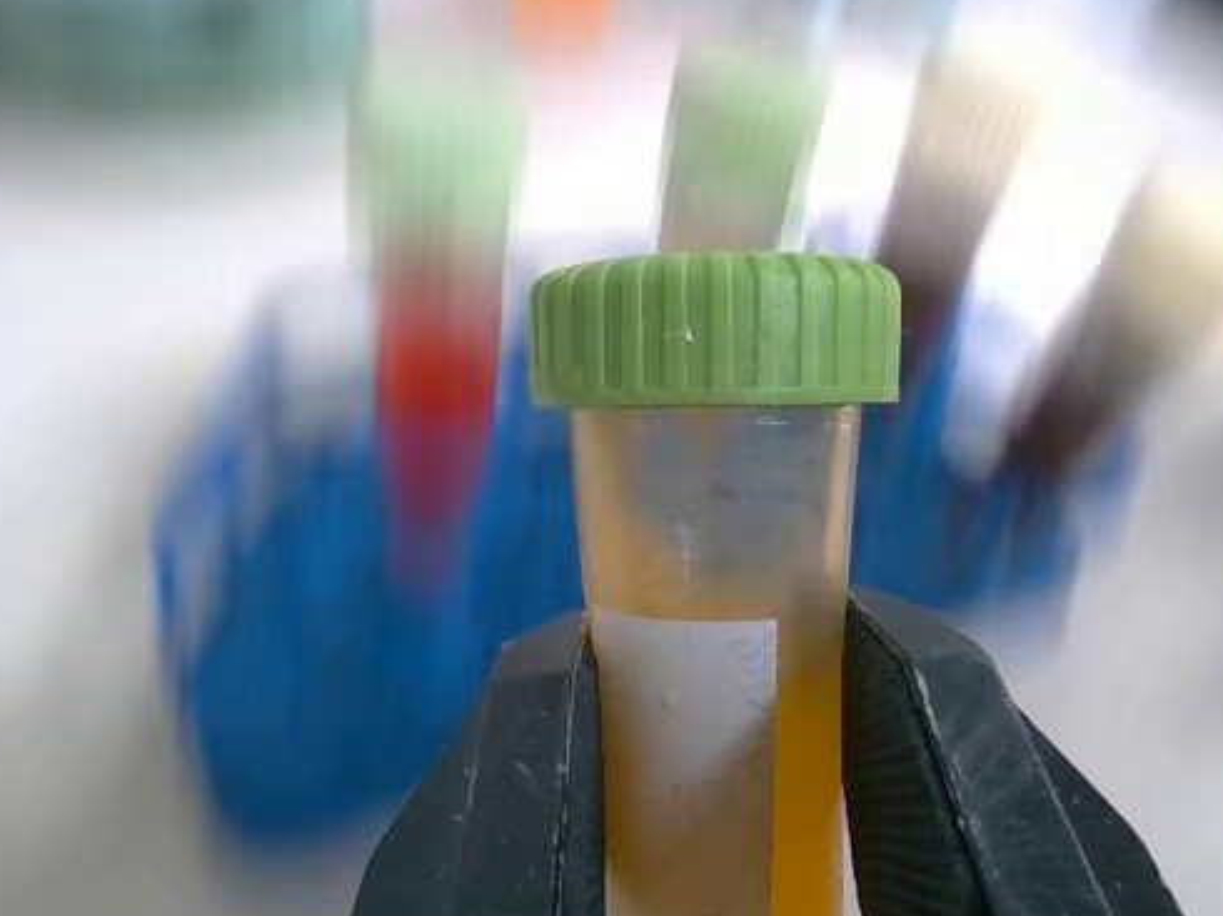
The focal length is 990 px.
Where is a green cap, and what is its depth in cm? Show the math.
Pixel: (667, 330)
Edges: (532, 329), (897, 329)
Apparent size = 897 - 532 = 365 px
Physical size ≈ 3.1 cm
Distance from the camera = focal length * physical size / apparent size = 990 * 3.1 / 365 = 8.4 cm
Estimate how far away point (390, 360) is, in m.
0.211
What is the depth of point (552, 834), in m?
0.065
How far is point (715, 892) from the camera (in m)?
0.086
